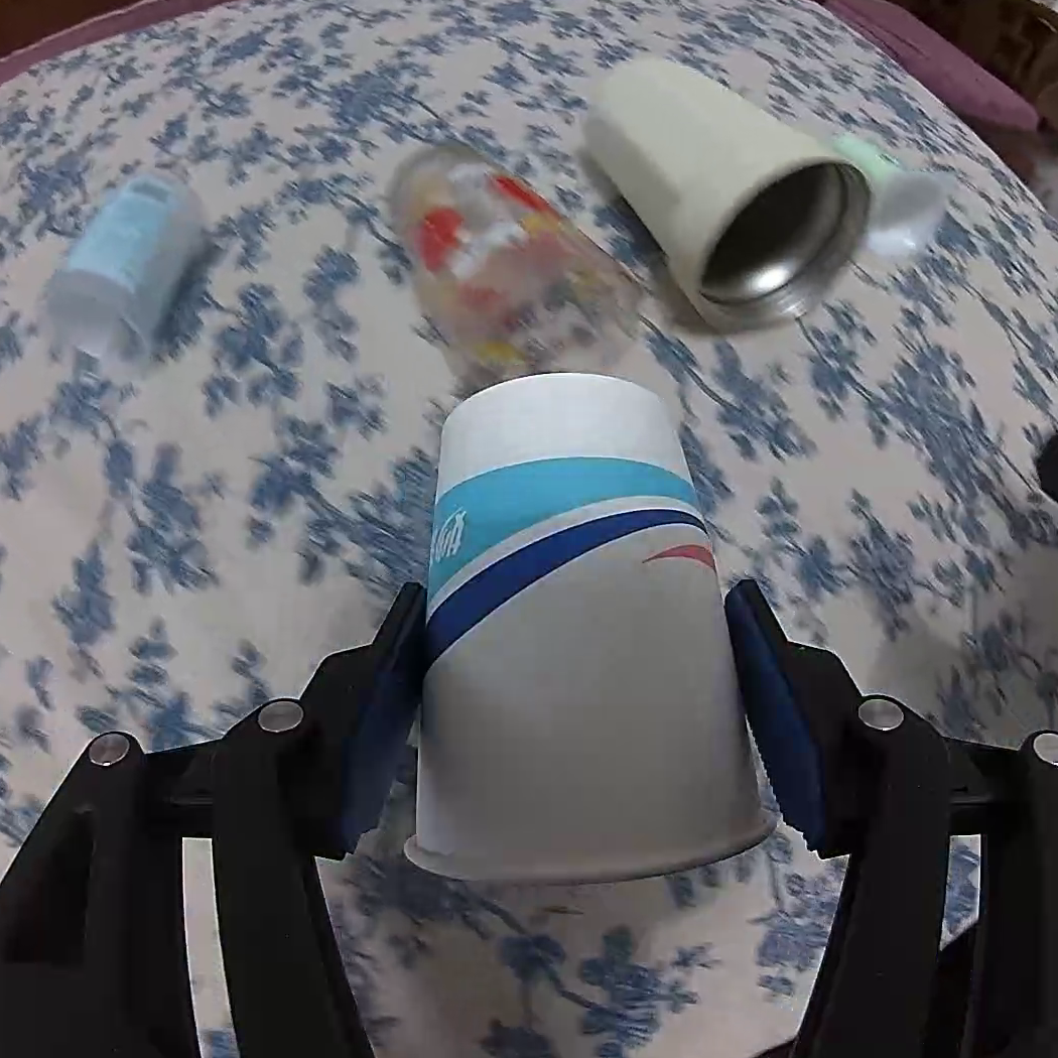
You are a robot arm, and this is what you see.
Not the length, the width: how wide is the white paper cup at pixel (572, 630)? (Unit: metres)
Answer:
~0.051 m.
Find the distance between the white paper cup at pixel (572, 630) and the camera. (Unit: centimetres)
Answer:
~8.9 cm.
